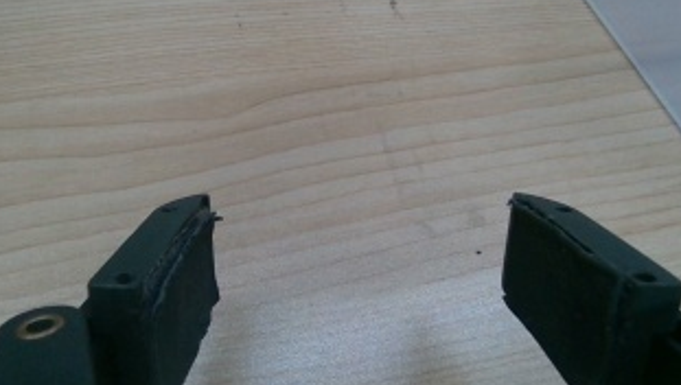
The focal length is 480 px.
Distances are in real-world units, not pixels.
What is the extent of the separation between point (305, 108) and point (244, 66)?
0.031 metres

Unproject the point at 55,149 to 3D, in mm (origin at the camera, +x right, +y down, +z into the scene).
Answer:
(-95, -14, 153)

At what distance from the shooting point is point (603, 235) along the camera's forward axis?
0.270 feet

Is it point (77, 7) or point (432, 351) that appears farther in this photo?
point (77, 7)

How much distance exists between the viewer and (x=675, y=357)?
2.72 inches

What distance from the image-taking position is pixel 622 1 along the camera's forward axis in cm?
21.7

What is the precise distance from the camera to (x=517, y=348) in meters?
0.132

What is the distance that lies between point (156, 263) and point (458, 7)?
0.594 ft

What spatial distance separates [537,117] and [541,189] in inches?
1.24

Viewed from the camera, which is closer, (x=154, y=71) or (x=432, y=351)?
(x=432, y=351)

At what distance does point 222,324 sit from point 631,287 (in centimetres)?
9.7

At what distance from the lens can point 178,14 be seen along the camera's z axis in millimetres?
192

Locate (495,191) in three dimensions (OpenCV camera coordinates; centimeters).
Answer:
(5.1, 0.0, 15.9)

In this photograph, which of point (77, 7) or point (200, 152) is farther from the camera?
point (77, 7)

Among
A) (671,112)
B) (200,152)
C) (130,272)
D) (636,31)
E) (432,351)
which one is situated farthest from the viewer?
(636,31)

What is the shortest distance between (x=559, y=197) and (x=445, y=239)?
0.141 ft

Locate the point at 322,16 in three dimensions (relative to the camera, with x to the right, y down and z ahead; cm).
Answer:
(-0.8, -7.3, 19.8)

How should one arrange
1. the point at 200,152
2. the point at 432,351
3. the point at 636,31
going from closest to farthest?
the point at 432,351 < the point at 200,152 < the point at 636,31

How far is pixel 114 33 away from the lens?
0.183 m

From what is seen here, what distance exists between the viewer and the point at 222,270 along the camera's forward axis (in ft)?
0.448

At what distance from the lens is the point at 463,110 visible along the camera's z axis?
0.579 feet

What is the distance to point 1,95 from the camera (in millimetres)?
163

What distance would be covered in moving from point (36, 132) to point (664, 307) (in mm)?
177
